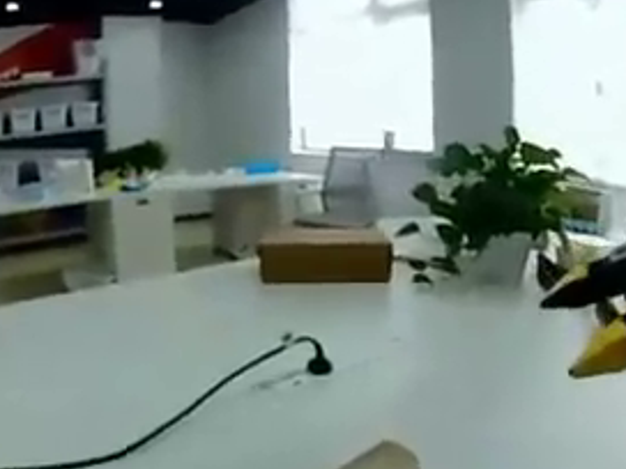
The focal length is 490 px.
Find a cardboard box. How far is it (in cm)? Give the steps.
Pixel: (298, 254)
Opposite edges: (258, 255), (392, 255)
Size in pixels = 392 - 258 = 134 px
Physical size ≈ 30.2 cm
Depth = focal length * physical size / size in pixels = 490 * 30.2 / 134 = 110.4 cm
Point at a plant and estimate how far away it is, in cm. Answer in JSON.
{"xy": [491, 191], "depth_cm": 101.0}
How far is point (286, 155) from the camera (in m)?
4.540
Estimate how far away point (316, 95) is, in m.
4.069
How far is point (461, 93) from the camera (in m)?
2.672
